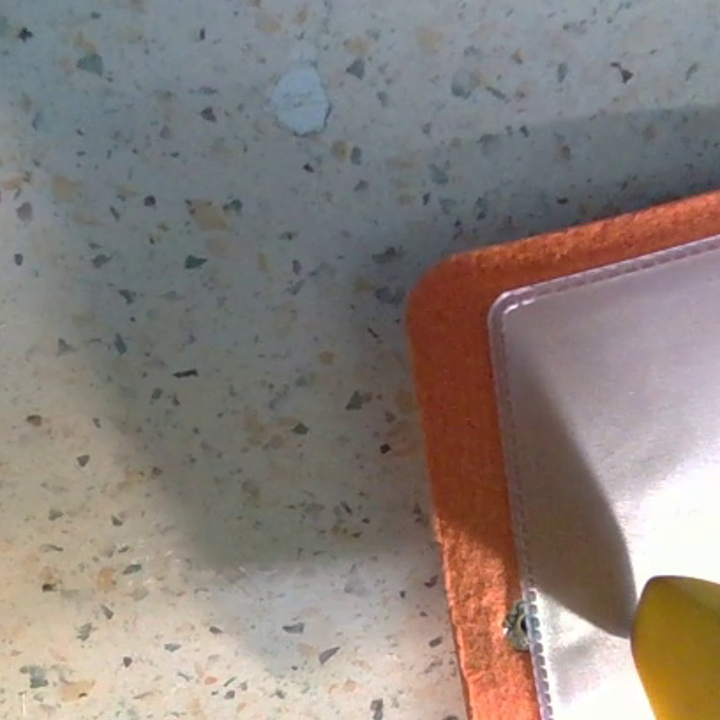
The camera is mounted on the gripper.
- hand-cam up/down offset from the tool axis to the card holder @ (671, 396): up: 1.0 inches
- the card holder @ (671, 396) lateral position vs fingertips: right: 2.1 inches
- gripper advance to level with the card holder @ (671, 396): 0.7 inches
